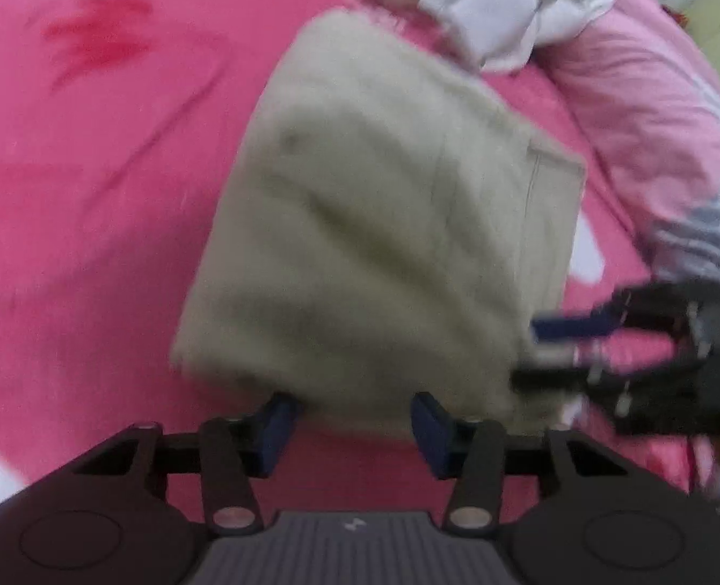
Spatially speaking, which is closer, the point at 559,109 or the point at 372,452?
the point at 372,452

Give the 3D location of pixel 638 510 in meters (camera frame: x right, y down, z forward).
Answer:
(0.050, 0.037, 0.051)

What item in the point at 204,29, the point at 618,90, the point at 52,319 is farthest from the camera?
the point at 618,90

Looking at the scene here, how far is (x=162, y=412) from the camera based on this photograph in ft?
0.475

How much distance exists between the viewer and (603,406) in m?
0.150

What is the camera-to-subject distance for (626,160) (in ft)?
1.203

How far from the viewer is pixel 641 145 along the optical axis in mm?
346

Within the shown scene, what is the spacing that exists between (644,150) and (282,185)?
423mm

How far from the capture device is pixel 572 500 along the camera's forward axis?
0.188ft

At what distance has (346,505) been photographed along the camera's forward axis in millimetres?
158

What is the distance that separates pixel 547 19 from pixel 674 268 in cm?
31.0

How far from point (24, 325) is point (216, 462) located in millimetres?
127

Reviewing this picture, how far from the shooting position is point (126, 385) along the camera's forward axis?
142mm

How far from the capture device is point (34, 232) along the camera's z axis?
144 millimetres

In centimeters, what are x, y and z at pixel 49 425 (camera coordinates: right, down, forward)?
(-12.5, 5.2, 12.0)

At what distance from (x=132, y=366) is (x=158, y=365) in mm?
11

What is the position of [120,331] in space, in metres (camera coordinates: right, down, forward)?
(-0.102, 0.016, 0.149)

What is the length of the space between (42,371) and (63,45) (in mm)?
228

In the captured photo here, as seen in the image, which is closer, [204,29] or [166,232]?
[166,232]

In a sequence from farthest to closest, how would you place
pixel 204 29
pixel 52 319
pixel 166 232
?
pixel 204 29 → pixel 166 232 → pixel 52 319

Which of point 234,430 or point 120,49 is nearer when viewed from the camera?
point 234,430

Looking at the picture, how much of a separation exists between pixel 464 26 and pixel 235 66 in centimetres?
22.3

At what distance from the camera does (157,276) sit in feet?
0.541
